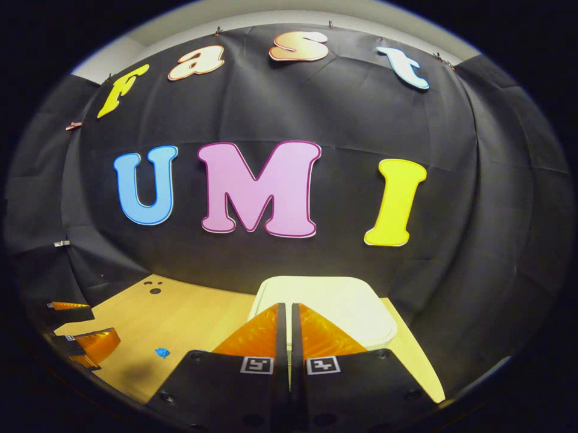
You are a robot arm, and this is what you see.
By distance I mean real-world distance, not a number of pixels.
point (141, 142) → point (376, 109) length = 75.9 centimetres
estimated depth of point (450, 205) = 47.8 centimetres
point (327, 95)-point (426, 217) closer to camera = point (327, 95)
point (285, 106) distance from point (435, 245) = 68.7 centimetres
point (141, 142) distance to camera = 48.0 centimetres
